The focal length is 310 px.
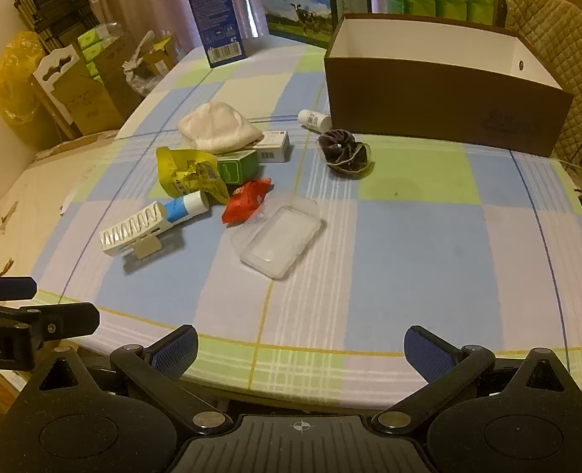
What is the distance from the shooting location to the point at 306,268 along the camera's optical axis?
0.31 m

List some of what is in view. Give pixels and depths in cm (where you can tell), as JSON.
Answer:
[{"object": "quilted chair", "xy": [556, 40]}, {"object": "green box", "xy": [239, 165], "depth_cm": 35.7}, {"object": "white box", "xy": [272, 143], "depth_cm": 40.4}, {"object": "brown box", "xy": [446, 83], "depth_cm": 32.3}]

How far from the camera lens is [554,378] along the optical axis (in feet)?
0.18

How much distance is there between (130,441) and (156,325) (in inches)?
11.05

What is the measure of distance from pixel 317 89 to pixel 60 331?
1.742 feet

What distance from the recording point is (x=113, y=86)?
3.590 ft

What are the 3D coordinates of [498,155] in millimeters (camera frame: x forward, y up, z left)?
(364, 118, -289)

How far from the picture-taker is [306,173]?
396 millimetres

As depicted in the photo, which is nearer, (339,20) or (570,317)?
(570,317)

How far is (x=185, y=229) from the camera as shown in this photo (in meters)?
0.37

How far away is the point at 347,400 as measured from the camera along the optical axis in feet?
0.75

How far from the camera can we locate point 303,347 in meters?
0.26

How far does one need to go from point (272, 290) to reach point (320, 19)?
2.003 ft

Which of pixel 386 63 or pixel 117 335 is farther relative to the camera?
pixel 386 63

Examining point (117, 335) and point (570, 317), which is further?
point (117, 335)

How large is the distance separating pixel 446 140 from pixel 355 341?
31.2 cm

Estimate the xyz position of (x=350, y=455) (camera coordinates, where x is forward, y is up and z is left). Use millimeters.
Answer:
(45, -38, -10)

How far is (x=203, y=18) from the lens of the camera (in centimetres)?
56.9
